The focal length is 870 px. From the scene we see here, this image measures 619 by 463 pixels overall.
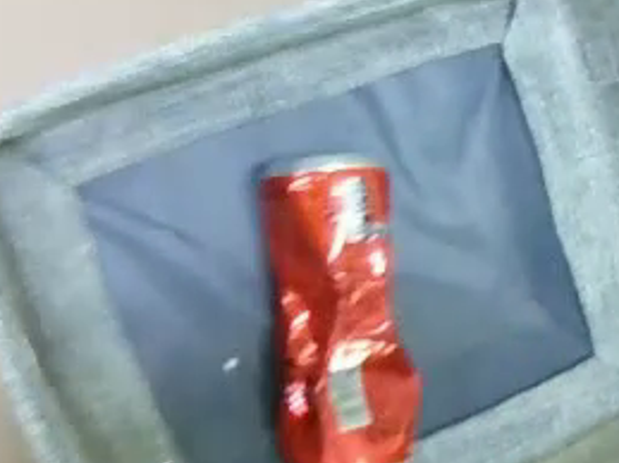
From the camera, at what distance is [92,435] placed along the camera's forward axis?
1.082 feet

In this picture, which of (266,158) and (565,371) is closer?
(266,158)

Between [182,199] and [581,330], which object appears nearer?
[182,199]

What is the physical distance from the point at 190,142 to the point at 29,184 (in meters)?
0.067

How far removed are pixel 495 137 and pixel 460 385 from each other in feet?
0.377

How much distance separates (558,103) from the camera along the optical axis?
388 millimetres

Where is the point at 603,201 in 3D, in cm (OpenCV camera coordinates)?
(13.9, -1.5, 39.7)

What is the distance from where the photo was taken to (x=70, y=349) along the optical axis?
0.335 metres

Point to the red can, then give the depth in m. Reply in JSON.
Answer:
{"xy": [340, 325], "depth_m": 0.322}

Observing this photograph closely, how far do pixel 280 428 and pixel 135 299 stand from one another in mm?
78

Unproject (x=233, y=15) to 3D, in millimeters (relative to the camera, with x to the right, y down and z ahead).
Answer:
(-33, -92, 362)

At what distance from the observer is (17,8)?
33.8 cm

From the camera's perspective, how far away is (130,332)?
1.138 ft

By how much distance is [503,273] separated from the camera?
0.392 metres

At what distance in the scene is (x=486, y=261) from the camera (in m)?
0.390

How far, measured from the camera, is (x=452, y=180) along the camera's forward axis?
15.13 inches

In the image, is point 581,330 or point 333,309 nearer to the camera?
point 333,309

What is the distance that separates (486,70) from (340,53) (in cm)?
7.0
